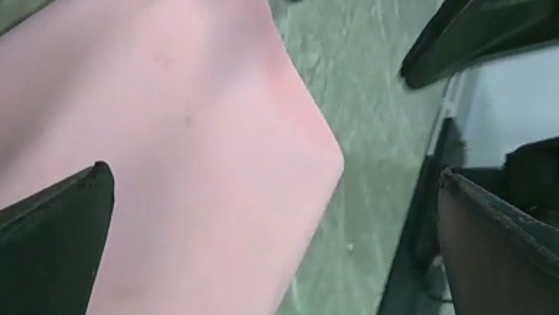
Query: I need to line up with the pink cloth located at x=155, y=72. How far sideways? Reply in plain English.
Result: 62 mm left, approximately.
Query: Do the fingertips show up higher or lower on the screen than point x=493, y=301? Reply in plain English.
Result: The fingertips are higher in the image.
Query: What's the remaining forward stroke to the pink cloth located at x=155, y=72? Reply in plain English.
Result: Around 105 mm to go.
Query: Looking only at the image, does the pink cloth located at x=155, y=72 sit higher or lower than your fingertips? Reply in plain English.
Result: The pink cloth located at x=155, y=72 is higher in the image.
